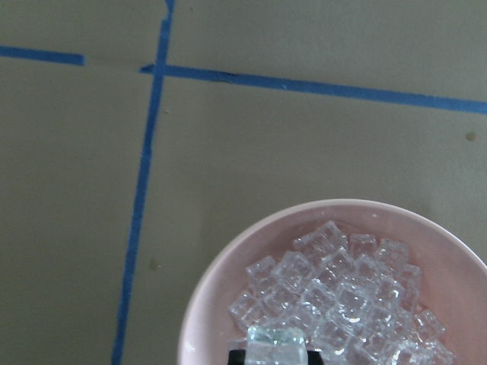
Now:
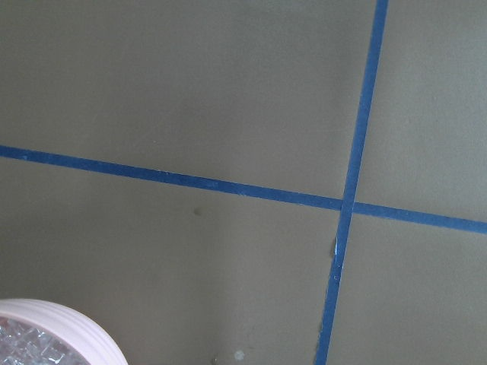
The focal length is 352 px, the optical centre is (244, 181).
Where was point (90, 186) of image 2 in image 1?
[357, 114]
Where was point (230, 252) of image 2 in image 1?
out of view
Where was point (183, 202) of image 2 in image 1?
[457, 127]
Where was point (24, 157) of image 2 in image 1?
[289, 87]
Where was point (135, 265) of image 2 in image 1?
[407, 193]
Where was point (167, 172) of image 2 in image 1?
[438, 97]
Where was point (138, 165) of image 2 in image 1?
[407, 90]
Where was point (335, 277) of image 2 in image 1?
out of view
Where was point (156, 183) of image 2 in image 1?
[427, 108]
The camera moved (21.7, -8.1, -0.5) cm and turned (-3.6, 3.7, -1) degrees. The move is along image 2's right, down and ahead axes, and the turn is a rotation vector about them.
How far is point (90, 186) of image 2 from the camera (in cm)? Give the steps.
In image 1: (357, 114)
Lens distortion: small
With the camera's turn undone = (357, 114) rotated by (3.6, -3.7, 1) degrees = (335, 94)
Disparity in x = 335 - 90 = 245 px
Pixels from centre = 335 - 244 = 91 px
Depth = (focal length * move right - pixels from centre * move ahead) / disparity = (352 * 21.7 - 91 * (-0.5)) / 245 = (7638.4 - (-45.5)) / 245 = 7683.9 / 245 = 31.4 cm
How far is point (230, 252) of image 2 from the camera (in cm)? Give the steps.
In image 1: out of view, so can't triangulate
Depth by eye ≈ 31.4 cm
